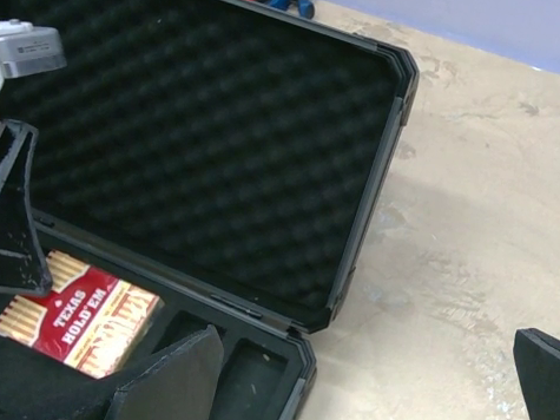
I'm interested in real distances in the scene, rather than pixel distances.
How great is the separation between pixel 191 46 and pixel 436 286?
11.06 inches

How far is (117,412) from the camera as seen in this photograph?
0.090 metres

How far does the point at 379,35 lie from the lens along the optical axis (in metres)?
0.617

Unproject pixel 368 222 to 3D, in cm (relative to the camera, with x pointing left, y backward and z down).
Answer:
(-6.4, -36.5, 0.9)

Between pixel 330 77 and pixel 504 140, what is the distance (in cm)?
26.9

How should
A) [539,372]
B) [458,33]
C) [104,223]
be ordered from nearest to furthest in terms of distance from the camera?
[539,372] → [104,223] → [458,33]

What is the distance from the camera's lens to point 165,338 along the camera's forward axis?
40.0cm

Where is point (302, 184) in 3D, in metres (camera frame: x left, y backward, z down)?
(-0.017, -0.376, -0.018)

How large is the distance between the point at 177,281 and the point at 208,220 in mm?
52

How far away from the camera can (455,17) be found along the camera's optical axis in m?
0.585

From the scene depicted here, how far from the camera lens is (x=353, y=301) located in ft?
1.462

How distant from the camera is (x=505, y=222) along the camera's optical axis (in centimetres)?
46.9

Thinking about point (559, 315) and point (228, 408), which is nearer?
point (228, 408)

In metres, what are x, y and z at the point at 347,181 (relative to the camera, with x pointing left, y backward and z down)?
(-0.048, -0.359, -0.020)

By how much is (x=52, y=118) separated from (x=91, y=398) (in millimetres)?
403

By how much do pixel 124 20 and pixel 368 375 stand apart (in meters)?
0.332

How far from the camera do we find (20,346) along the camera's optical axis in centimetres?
39.9

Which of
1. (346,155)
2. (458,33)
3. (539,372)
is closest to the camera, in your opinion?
(539,372)

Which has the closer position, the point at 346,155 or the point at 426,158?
the point at 346,155

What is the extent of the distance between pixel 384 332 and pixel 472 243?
0.398ft

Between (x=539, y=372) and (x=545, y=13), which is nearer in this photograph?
(x=539, y=372)

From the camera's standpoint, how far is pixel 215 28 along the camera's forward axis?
1.221 feet

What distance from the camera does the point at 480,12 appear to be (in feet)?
1.846
